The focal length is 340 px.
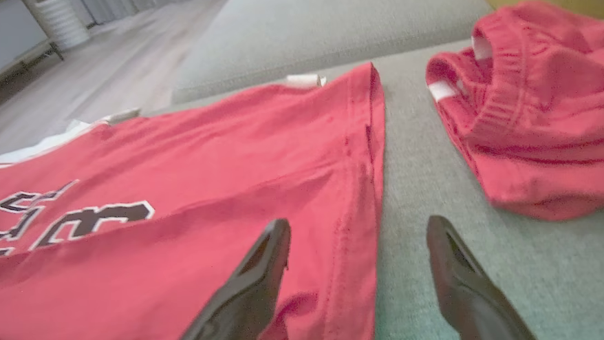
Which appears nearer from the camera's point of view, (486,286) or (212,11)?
(486,286)

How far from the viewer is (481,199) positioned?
0.525ft

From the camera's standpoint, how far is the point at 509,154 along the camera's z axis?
6.26 inches

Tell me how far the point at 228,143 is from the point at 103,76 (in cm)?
220.5

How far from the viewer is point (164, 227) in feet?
0.647

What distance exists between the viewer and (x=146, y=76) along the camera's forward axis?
6.213 ft

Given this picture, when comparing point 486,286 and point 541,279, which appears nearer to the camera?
point 486,286

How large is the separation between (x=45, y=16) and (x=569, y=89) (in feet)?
11.632

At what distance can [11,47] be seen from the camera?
2410mm

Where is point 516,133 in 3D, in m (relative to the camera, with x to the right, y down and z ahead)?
(0.100, -0.018, 0.147)

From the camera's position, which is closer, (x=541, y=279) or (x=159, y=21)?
(x=541, y=279)

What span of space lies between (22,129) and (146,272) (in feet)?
6.691

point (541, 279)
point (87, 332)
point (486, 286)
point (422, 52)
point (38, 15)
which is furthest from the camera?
point (38, 15)

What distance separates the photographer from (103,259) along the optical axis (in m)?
0.197

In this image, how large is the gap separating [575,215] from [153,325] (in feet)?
0.632

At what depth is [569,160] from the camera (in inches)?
5.63

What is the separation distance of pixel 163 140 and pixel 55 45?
10.396ft

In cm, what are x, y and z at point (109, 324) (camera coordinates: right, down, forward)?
(-8.3, 6.7, 15.3)

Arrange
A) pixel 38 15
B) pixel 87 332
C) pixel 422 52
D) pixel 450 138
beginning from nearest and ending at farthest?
pixel 87 332, pixel 450 138, pixel 422 52, pixel 38 15

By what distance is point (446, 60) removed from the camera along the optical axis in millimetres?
208

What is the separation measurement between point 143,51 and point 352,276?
2.526 meters

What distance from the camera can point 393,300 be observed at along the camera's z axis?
135 mm

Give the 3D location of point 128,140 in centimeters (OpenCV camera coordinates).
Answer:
(-14.3, -2.3, 30.9)
